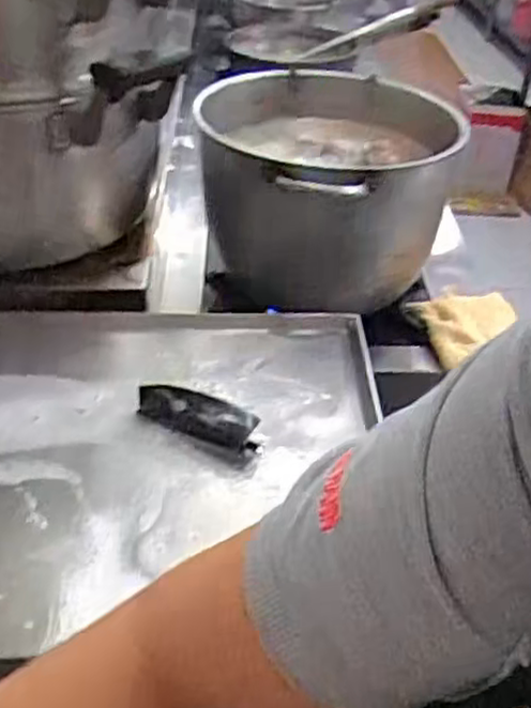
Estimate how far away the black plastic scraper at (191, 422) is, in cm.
68.2
